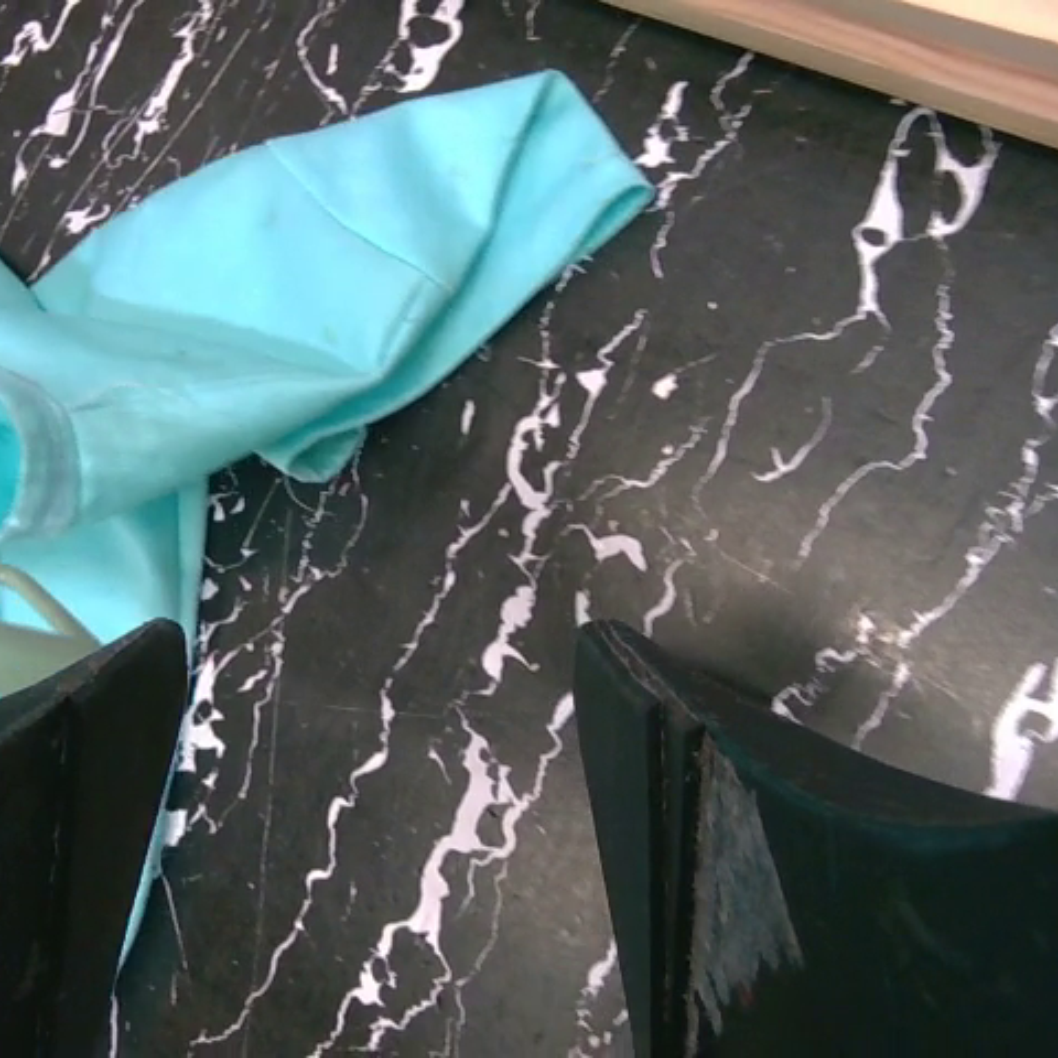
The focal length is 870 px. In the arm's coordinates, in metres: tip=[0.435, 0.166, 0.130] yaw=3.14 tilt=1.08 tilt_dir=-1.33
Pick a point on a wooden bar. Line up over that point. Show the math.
Wooden bar: at (1026, 67)
Going straight down, the gripper lands at: (544, 648)
Gap right in the image ≈ 0.124 m
Gap up in the image ≈ 0.129 m
Image right, in the arm's axes = (cos(yaw), sin(yaw)) = (cos(3.14), sin(3.14)) = (-1.000, 0.002)
Image up, in the arm's axes = (-sin(yaw), cos(yaw)) = (-0.002, -1.000)
Move = gap right × image right + gap up × image up = 0.124 × (-1.000, 0.002) + 0.129 × (-0.002, -1.000) = (-0.124, -0.129) m
Goal = tip + move = (0.435, 0.166) + (-0.124, -0.129) = (0.311, 0.037) m
Distance to move = √((-0.124)² + (-0.129)²) = 0.179 m
Lined up to begin with (within 0.02 m)? 0.179 ≥ 0.02, so no
